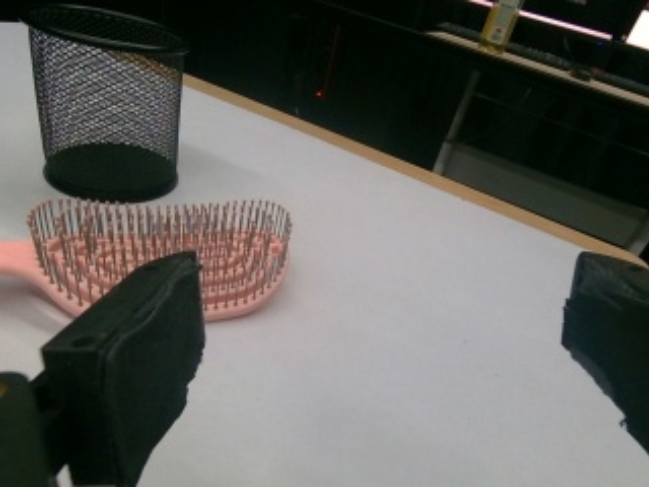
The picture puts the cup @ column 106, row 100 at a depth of 0.252 m.
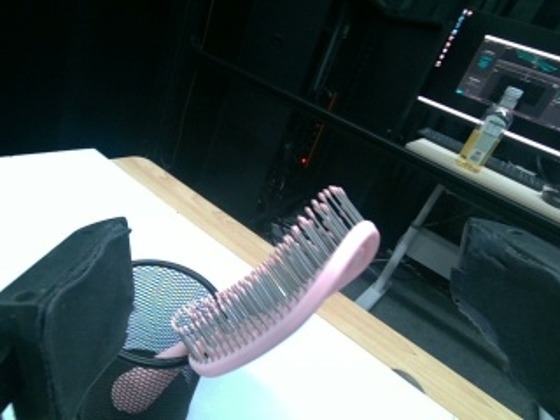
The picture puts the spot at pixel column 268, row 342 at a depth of 0.149 m.
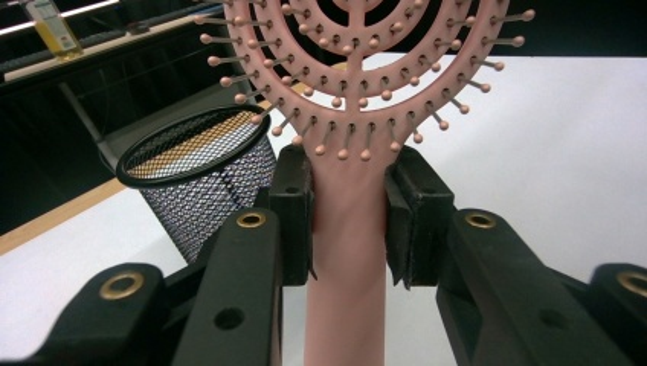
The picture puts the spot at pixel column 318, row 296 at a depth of 0.096 m.
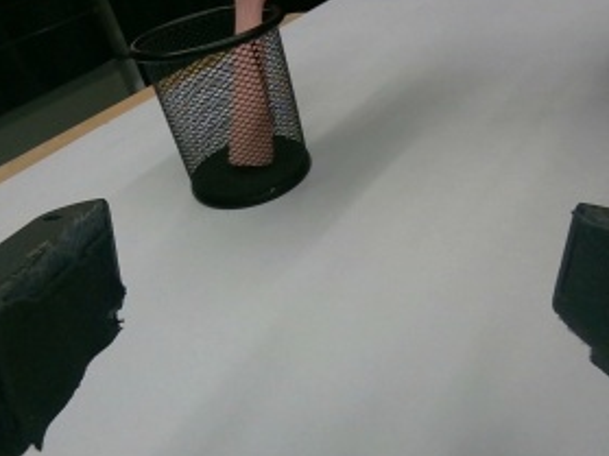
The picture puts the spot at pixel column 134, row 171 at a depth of 0.373 m.
